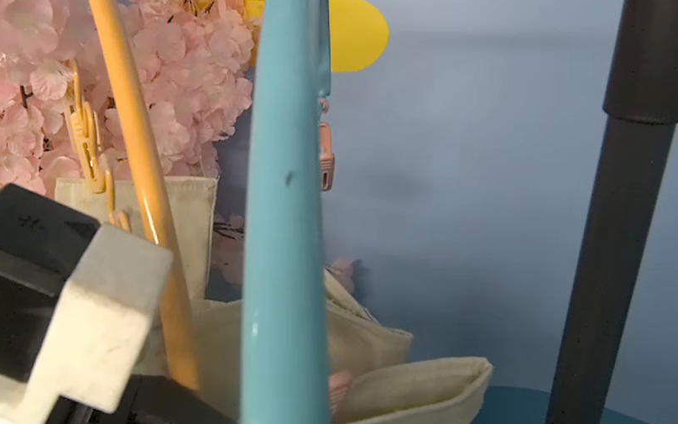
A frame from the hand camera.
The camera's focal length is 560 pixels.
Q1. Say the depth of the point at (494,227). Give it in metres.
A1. 0.543 metres

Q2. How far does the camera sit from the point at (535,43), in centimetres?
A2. 47.3 centimetres

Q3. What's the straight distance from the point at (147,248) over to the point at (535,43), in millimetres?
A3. 409 millimetres

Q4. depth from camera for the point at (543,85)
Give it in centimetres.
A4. 48.4 centimetres

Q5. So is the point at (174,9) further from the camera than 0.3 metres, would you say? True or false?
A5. True

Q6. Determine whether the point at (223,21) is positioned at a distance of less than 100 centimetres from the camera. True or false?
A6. True

